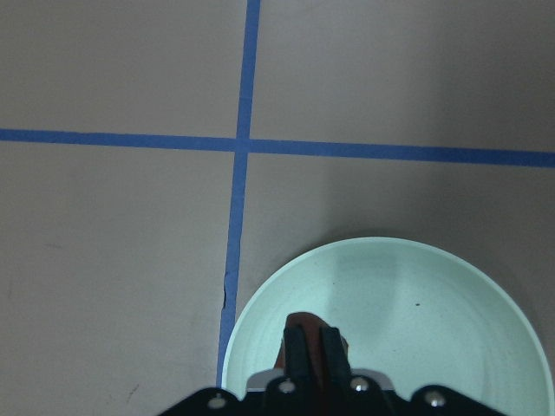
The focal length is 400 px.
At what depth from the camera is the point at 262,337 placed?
271 mm

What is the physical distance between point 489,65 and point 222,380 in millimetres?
272

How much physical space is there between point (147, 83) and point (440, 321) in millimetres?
268

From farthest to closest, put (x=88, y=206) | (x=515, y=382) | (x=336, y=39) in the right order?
(x=88, y=206), (x=336, y=39), (x=515, y=382)

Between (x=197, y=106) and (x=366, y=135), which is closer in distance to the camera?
(x=366, y=135)

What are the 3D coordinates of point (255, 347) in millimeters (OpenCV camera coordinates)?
(-17, 95, 270)

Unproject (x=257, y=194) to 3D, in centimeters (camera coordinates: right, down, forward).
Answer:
(-1.7, -0.9, 28.7)

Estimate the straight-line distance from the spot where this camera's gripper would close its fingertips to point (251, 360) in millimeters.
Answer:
122

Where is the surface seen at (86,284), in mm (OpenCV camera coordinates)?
(-149, 59, 307)

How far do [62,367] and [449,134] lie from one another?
1.090ft

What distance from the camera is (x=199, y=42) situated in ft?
0.975

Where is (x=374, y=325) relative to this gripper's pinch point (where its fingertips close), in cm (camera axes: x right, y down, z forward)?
(5.0, 2.0, 10.7)

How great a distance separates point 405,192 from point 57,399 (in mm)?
304

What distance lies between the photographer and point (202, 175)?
0.294 meters

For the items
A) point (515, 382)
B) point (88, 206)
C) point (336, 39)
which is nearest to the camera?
point (515, 382)

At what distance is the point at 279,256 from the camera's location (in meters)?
0.283

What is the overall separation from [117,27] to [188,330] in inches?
9.33

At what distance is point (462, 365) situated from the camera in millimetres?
258

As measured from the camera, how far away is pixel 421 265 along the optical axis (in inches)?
10.05

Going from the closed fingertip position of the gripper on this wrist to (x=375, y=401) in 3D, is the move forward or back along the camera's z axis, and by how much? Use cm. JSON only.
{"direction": "back", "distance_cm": 5.3}

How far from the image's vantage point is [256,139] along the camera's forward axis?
0.944ft

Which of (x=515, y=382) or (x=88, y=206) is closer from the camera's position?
(x=515, y=382)

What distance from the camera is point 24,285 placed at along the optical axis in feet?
1.035

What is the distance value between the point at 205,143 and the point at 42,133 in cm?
13.5

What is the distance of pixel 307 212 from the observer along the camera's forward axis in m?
0.280

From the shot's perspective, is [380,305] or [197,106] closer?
[380,305]

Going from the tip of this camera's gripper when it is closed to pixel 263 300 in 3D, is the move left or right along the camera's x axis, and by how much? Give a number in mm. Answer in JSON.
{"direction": "left", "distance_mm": 24}
